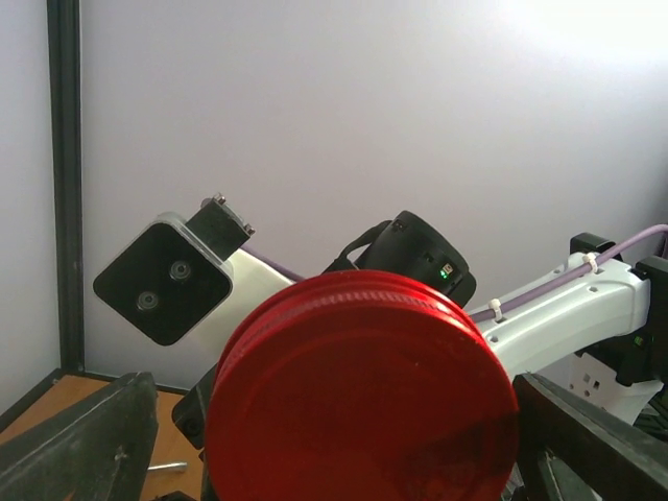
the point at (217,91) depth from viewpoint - 65.3 cm
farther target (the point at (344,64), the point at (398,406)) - the point at (344,64)
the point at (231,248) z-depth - 17.3 cm
